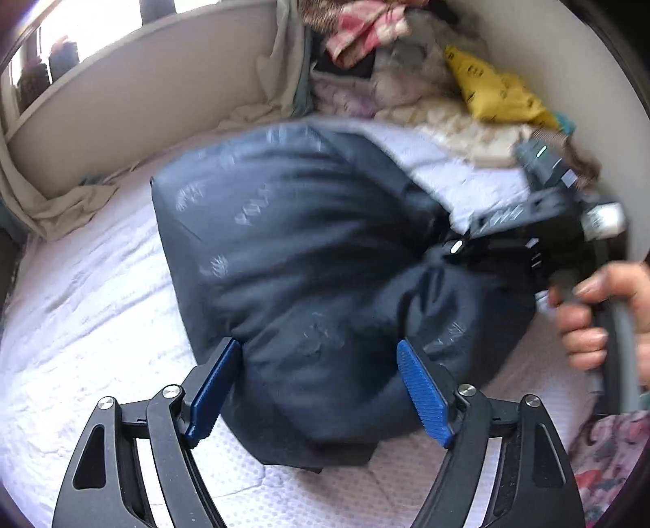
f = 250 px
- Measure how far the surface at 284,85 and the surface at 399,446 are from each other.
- 975mm
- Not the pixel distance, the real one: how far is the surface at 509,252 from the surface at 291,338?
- 164mm
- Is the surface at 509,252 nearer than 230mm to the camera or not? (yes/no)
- yes
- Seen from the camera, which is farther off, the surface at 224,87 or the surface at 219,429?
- the surface at 224,87
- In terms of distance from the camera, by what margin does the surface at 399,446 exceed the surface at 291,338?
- 25mm
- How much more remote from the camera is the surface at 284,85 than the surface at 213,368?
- 592mm
